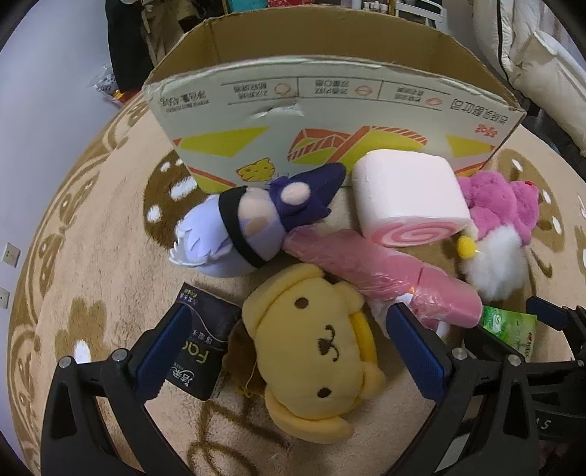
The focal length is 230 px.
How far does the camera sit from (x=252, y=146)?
0.132 m

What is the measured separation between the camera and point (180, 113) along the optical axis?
98 millimetres

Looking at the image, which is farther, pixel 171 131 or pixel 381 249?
pixel 381 249

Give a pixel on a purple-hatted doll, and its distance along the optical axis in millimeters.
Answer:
(251, 222), 114 millimeters

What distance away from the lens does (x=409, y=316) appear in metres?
0.091

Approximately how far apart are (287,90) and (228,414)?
0.193 meters

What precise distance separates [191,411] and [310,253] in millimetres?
138

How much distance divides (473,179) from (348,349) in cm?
16.8

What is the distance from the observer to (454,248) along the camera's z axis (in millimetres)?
157

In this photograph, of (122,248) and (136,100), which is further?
(136,100)

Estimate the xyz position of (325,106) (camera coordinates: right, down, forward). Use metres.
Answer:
(0.017, -0.068, 0.104)

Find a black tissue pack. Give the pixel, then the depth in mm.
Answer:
[203, 346], 114 mm

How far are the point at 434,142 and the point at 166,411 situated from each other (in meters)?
0.268

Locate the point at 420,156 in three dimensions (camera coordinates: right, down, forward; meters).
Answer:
(0.086, -0.054, 0.131)

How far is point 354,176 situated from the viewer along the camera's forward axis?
0.144 m

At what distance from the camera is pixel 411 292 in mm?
113

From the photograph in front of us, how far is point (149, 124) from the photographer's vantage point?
0.798 ft

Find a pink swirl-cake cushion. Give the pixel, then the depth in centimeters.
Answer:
(408, 196), 12.0 centimeters

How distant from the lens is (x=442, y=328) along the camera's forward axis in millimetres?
134

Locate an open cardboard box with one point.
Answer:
(330, 110)

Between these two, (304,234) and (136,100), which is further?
(136,100)

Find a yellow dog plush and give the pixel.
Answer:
[315,353]
